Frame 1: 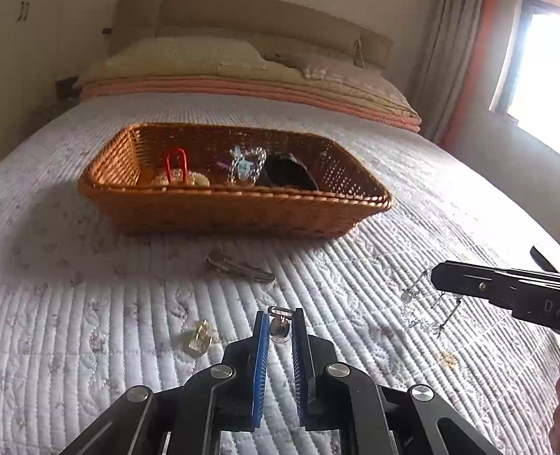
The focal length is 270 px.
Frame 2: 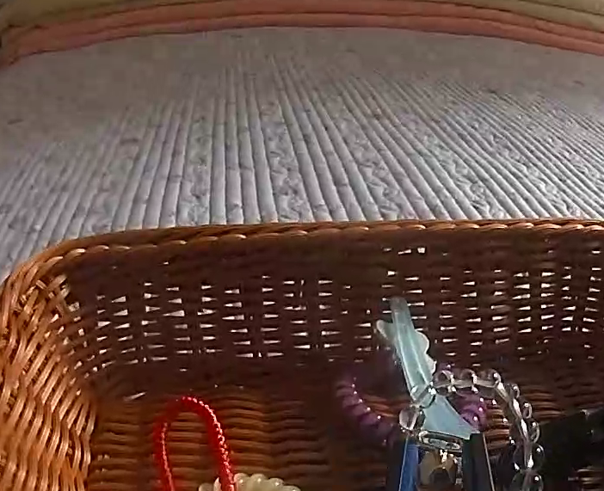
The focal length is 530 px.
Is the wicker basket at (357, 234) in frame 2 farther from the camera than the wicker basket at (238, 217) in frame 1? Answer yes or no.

no

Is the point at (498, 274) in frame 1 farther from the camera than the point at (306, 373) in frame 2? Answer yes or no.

no

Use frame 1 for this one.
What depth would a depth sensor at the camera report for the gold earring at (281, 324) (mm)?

approximately 123 mm

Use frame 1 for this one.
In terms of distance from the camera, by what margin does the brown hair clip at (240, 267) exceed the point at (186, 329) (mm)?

approximately 48 mm

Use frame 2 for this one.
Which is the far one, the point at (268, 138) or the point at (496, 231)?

the point at (268, 138)

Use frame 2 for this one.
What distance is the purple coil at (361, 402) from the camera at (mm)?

approximately 175 mm

